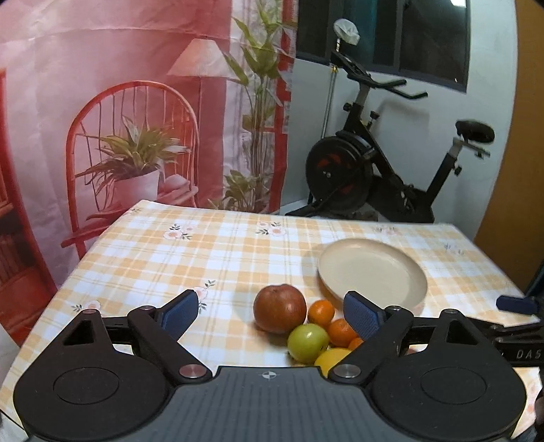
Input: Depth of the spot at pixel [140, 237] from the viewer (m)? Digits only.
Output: 0.479
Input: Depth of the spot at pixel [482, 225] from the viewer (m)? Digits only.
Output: 0.734
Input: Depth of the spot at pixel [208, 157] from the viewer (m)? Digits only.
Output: 0.823
